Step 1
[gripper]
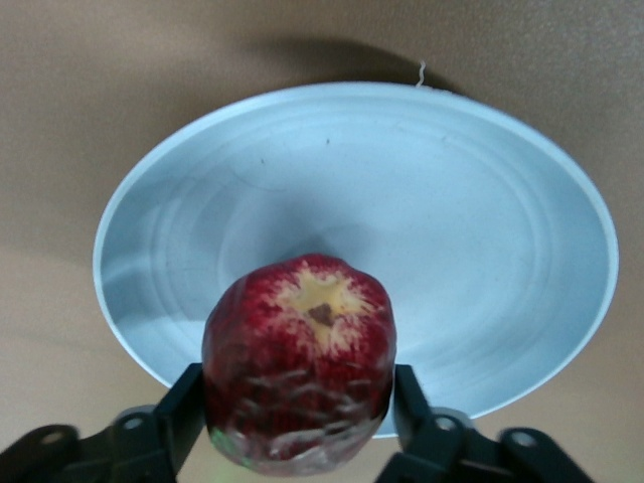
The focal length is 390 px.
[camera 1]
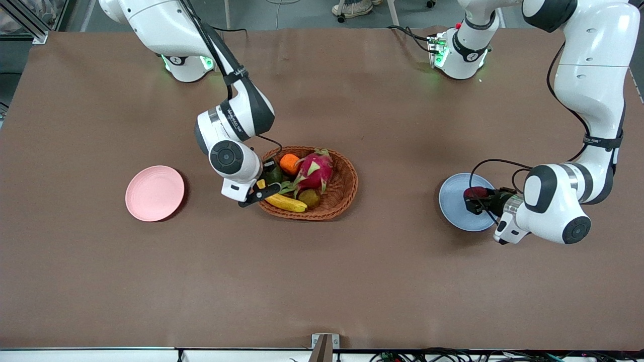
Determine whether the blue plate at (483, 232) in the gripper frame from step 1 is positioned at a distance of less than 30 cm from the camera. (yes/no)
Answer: Yes.
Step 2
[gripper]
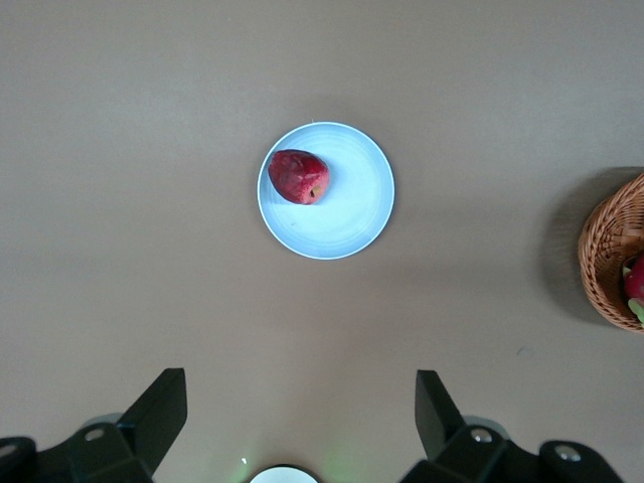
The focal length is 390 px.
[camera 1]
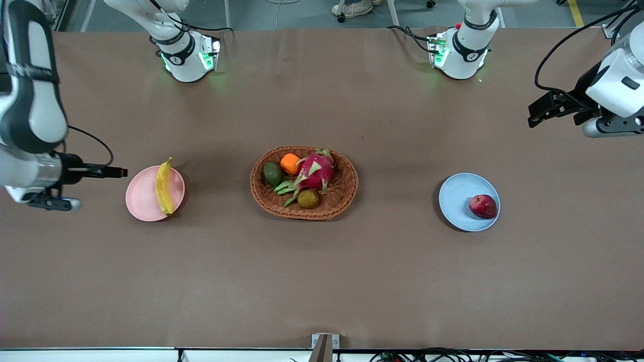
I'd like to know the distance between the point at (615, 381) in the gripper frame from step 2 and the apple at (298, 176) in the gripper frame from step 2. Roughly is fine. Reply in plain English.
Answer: approx 63 cm
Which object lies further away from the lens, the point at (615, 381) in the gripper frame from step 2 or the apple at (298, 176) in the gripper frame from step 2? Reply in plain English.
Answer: Probably the point at (615, 381) in the gripper frame from step 2.
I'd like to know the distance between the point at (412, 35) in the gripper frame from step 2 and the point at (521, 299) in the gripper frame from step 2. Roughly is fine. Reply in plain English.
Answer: I get 43 cm.
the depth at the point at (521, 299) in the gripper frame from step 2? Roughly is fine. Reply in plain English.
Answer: Estimated at 62 cm.
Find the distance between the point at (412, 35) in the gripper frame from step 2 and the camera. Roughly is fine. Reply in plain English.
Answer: Depth: 54 cm.
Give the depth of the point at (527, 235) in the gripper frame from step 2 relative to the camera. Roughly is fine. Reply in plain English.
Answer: The depth is 60 cm.
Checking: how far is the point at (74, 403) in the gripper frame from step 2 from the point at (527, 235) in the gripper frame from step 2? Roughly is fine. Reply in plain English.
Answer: Best guess: 82 cm.
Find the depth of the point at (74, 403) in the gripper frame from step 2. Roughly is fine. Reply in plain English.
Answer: It's 68 cm away.
